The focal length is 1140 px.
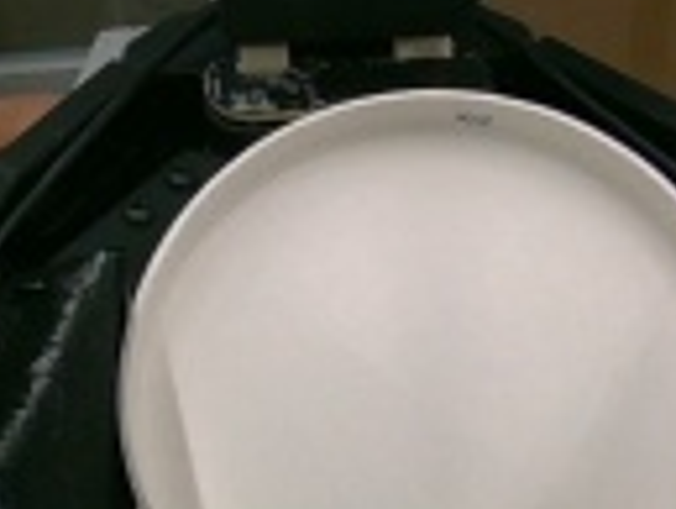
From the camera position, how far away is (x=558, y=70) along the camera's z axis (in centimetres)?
19.9

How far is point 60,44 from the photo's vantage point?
9.050 ft

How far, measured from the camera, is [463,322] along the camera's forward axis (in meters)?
0.102

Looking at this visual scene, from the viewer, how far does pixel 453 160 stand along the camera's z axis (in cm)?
10.7

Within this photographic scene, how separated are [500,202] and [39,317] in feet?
0.140

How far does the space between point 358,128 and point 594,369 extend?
3.1 centimetres

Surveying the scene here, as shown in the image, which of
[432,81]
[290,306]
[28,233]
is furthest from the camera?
[432,81]

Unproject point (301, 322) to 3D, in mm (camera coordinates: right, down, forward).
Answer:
(-3, 6, 102)

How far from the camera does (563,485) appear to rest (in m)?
0.095

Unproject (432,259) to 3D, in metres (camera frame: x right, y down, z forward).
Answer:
(0.009, 0.001, 0.103)

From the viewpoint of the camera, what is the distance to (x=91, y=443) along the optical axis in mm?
90

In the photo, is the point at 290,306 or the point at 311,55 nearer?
the point at 290,306

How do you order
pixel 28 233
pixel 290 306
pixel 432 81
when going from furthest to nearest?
1. pixel 432 81
2. pixel 28 233
3. pixel 290 306

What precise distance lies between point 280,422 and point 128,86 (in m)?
0.112

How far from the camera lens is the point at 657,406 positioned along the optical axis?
98 mm

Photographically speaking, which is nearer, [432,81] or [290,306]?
[290,306]

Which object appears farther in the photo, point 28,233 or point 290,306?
point 28,233

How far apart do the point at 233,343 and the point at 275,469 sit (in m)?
0.012

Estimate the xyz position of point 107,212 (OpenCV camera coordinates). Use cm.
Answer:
(-3.8, -0.6, 18.9)

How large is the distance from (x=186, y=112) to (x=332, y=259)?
10.6 cm

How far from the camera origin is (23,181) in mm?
181

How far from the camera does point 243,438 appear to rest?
97mm

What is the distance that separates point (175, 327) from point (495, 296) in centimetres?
2.9
